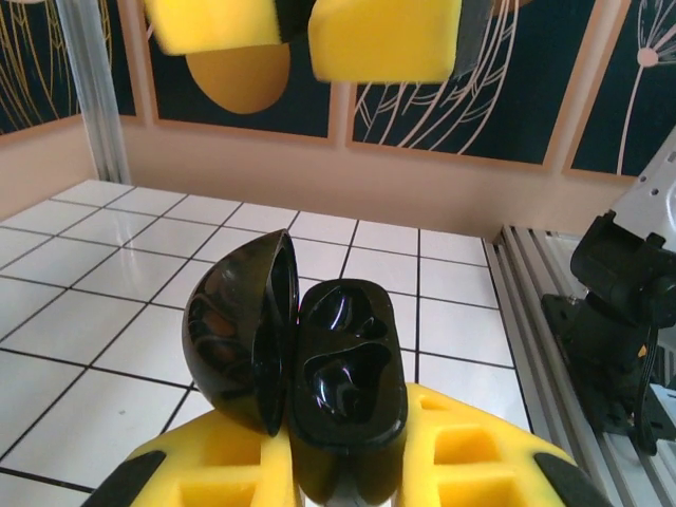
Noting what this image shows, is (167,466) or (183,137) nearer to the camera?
(167,466)

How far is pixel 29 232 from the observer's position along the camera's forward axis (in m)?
0.576

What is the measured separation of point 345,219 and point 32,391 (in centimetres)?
47.0

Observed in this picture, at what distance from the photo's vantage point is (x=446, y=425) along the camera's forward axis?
0.234ft

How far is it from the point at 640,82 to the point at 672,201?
361 mm

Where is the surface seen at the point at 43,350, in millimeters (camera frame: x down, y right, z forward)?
(90, -279, 395)

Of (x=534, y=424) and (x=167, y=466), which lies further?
(x=534, y=424)

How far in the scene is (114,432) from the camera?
32.7cm

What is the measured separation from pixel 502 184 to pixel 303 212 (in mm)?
333

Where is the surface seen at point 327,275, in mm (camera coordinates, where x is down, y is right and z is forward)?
(25, -10, 544)

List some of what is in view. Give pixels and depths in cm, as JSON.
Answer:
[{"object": "case", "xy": [345, 380], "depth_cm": 7.5}]

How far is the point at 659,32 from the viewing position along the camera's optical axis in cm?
55.1

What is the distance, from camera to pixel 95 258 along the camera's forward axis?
537 mm

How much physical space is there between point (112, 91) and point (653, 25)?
0.831m

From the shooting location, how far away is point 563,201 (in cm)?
68.4

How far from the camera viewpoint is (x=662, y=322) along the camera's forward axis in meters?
0.358

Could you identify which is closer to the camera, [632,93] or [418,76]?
[418,76]

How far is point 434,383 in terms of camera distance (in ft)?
1.301
